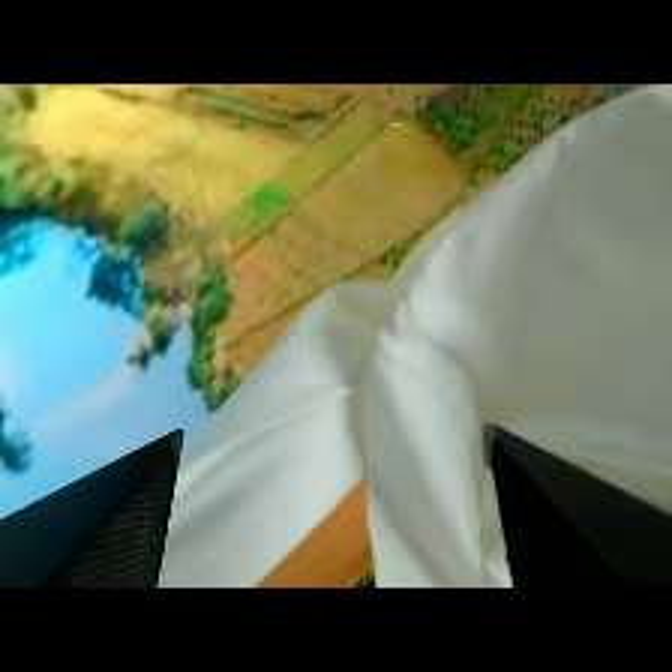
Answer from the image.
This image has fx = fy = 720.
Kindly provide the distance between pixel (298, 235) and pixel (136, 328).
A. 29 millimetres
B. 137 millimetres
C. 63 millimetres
C
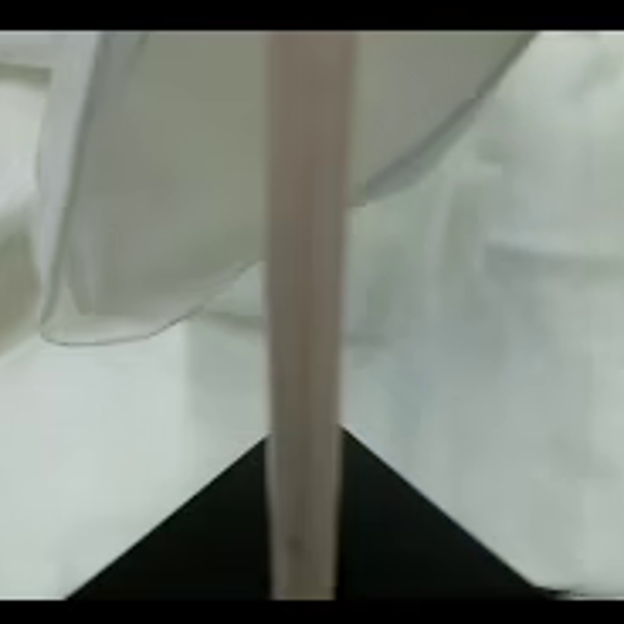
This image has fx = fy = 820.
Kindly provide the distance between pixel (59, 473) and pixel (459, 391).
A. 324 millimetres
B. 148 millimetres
B
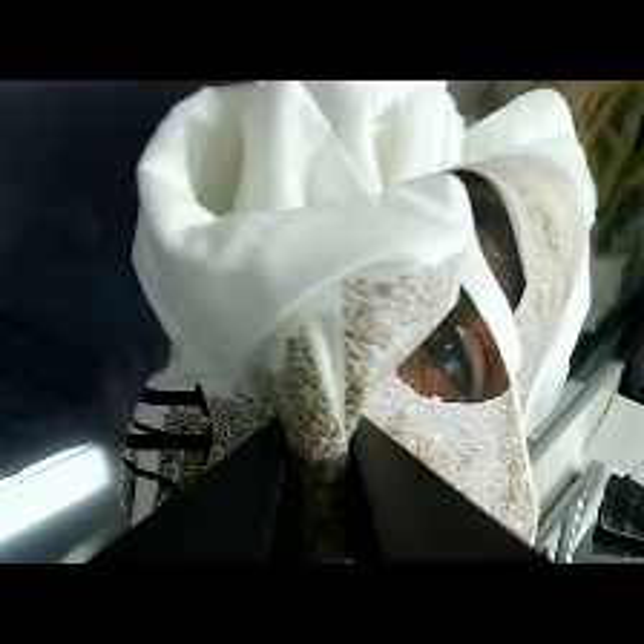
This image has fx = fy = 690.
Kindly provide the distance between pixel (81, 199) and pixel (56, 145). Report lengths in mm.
16 millimetres.
